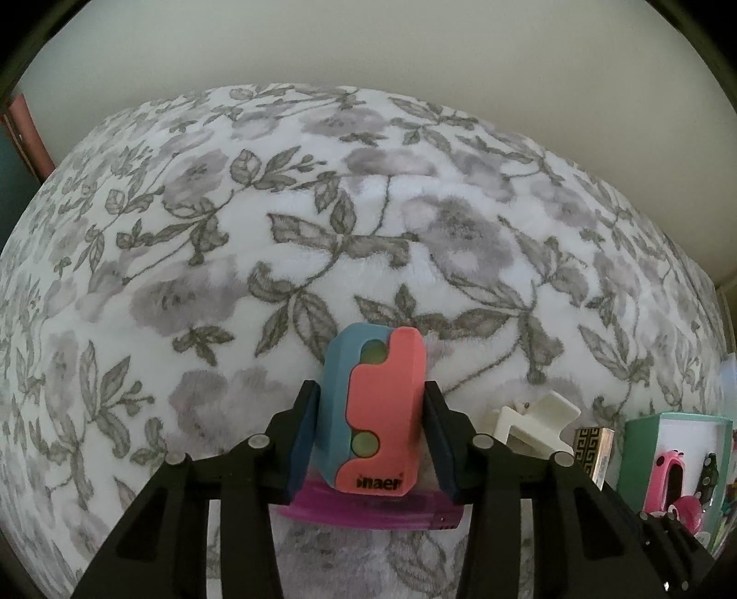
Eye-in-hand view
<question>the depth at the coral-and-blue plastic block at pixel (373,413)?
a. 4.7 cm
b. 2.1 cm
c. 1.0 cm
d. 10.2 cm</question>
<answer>d</answer>
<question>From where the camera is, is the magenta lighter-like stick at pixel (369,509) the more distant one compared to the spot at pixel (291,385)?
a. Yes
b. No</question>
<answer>b</answer>
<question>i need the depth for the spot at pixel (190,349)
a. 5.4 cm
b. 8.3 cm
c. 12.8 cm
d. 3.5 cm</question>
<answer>c</answer>
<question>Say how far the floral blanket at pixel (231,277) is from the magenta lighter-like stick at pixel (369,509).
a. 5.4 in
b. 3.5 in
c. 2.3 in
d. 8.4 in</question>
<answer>a</answer>
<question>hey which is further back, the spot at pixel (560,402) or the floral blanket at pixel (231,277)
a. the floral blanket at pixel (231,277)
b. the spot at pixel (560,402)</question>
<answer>a</answer>
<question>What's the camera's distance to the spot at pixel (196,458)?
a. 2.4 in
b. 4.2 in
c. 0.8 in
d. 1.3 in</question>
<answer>b</answer>
